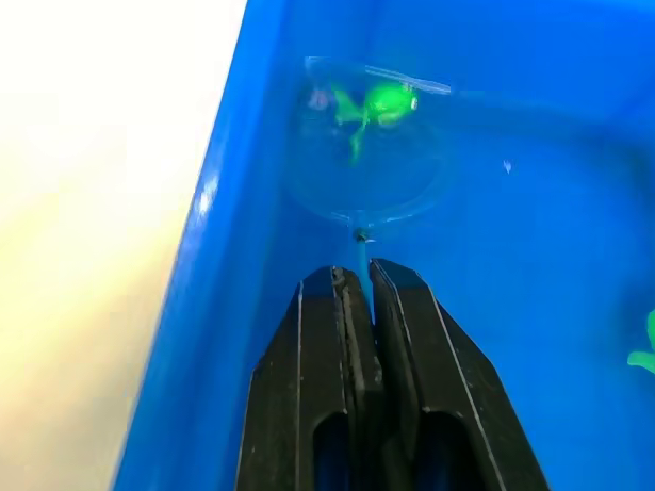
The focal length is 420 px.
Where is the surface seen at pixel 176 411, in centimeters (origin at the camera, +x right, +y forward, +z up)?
(-2.8, 7.7, -3.1)

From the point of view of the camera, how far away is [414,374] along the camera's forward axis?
60 millimetres

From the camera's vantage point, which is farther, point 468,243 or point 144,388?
point 468,243

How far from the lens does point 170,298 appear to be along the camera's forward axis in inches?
3.23

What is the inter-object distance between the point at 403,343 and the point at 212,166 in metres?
0.057

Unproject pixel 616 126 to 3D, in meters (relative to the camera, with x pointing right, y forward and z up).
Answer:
(0.125, 0.176, 0.051)

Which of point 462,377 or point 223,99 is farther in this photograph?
point 223,99

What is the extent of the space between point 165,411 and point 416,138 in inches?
5.15

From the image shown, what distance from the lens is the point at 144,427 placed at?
74mm

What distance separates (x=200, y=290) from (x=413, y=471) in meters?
0.050

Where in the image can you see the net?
(373, 164)

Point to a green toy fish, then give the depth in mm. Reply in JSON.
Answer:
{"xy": [381, 101], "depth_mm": 164}

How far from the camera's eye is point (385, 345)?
6.8 cm

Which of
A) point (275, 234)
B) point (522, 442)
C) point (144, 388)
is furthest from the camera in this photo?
point (275, 234)

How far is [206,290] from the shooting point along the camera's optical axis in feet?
0.276

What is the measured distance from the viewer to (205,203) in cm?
8.9

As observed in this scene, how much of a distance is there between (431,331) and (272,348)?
0.025 meters

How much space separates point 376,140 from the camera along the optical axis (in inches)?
6.38

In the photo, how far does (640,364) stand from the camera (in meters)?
0.144
